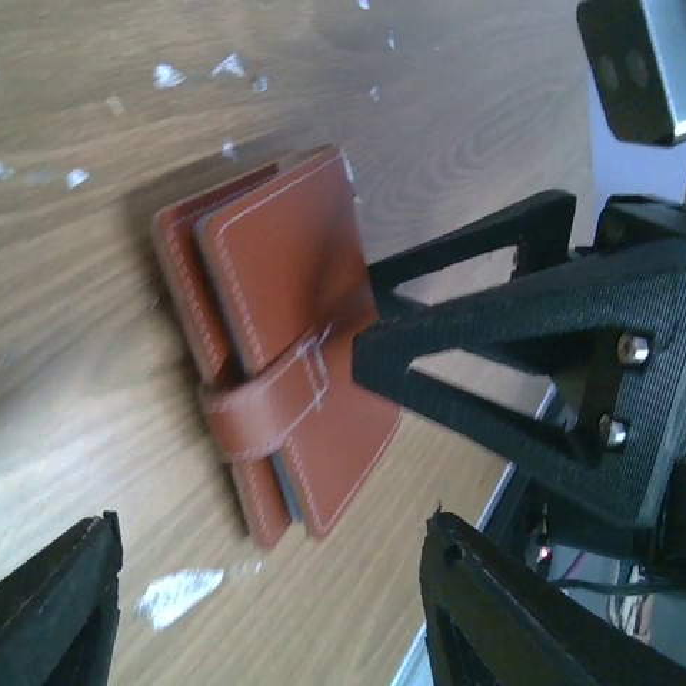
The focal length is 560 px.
Question: Move the end effector until it points at the card holder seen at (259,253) — how far in each direction, sideways and vertical?
Answer: Move the gripper 0.2 centimeters left and 3.3 centimeters up.

Question: What forward advance puts the fingertips level with the card holder?
Answer: Estimated 6.7 centimeters.

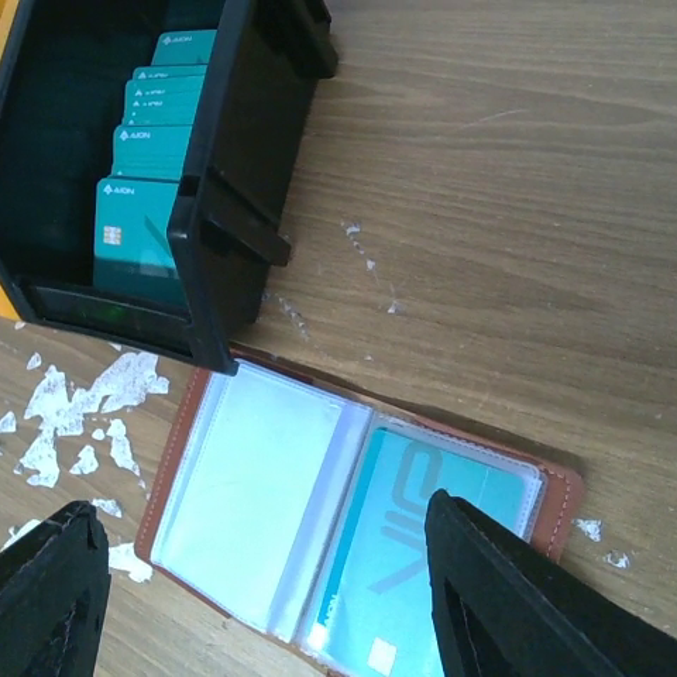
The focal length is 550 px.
Question: Move the end effector until it points at the black bin seen at (41,158) — how far in each direction, sideways and vertical?
Answer: Move the gripper 10.2 centimeters left and 3.6 centimeters up.

Question: What forward advance puts the fingertips level with the teal credit card seen at (370,628)?
Answer: Estimated 5.9 centimeters.

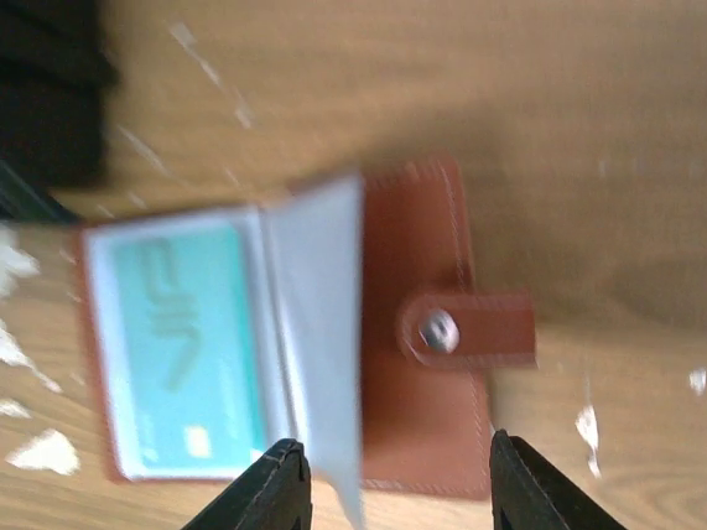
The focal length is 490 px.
Question: What forward advance puts the fingertips level with the teal credit card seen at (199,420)?
Answer: Estimated 6.6 centimeters.

